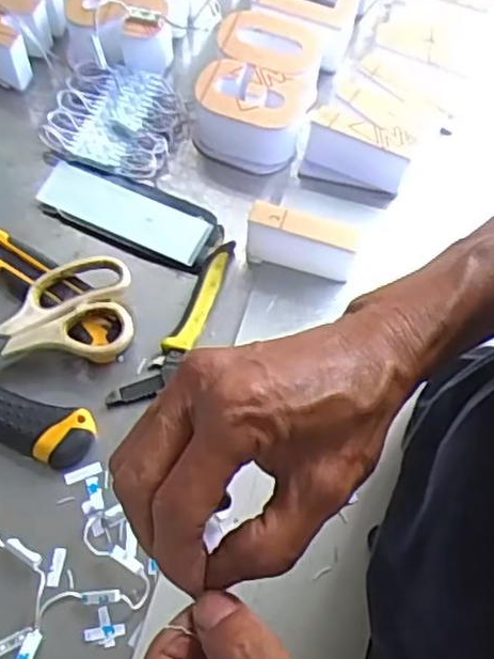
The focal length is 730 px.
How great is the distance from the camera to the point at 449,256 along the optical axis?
13.20 inches

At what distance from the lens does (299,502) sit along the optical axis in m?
0.27

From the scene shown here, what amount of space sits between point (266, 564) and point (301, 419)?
2.28 inches

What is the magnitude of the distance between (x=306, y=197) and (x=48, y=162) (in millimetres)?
209

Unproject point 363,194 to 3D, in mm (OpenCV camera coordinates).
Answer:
(95, -108, 618)

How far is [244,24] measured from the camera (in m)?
0.63

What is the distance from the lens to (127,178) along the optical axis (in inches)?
23.39

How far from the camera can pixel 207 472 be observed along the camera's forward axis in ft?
0.83

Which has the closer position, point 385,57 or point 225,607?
point 225,607

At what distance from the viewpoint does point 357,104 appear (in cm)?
59.7

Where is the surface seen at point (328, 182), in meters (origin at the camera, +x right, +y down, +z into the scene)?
(0.066, -0.119, 0.619)

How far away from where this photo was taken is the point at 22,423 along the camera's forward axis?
0.48 meters

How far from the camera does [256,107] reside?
0.59 meters

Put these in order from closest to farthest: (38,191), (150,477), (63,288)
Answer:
1. (150,477)
2. (63,288)
3. (38,191)

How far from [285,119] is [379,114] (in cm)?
7.3

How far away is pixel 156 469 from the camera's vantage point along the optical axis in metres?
0.26

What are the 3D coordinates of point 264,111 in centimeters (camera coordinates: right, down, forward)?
(1.3, -16.5, 58.8)

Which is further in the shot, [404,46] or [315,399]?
[404,46]

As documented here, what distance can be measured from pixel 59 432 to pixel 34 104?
30.4cm

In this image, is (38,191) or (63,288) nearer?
(63,288)

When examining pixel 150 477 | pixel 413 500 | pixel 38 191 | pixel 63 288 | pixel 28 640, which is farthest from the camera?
pixel 38 191

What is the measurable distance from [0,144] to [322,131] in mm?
261

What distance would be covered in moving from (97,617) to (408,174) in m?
0.40
